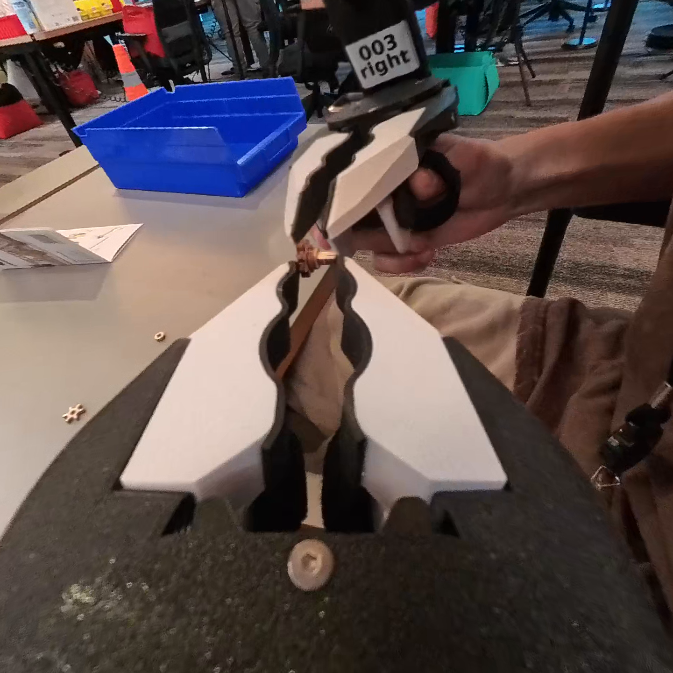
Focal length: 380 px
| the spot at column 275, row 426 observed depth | 7 centimeters. |
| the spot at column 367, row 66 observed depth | 23 centimeters. |
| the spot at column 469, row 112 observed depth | 225 centimeters. |
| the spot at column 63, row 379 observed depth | 32 centimeters. |
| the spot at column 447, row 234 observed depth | 26 centimeters. |
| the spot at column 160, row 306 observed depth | 38 centimeters. |
